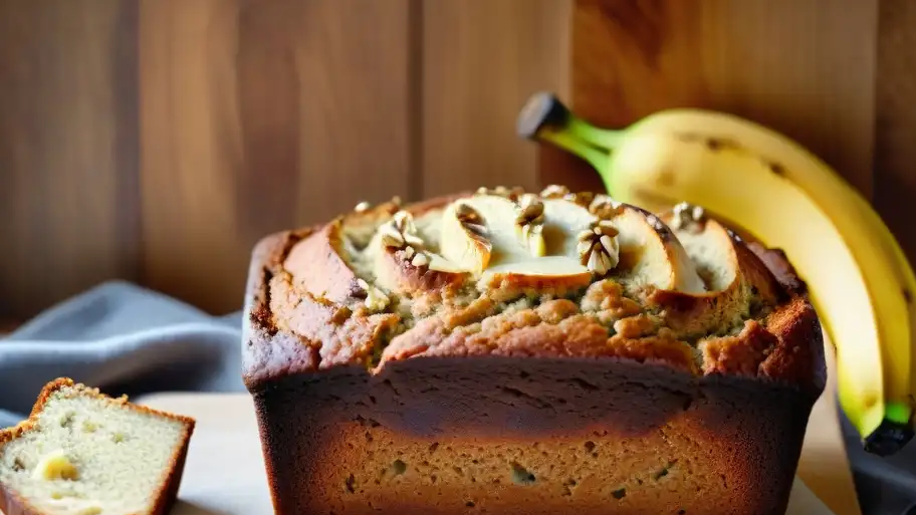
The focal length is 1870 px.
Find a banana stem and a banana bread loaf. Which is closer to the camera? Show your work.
Banana stem: at (576, 147), depth ≈ 77.8 cm
Banana bread loaf: at (526, 372), depth ≈ 60.2 cm
Depths: 60.2 < 77.8
Answer: banana bread loaf
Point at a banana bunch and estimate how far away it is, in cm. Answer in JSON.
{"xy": [783, 222], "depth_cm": 73.3}
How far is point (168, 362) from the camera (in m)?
0.748
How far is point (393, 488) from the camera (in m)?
0.620
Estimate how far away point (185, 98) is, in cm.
79.7
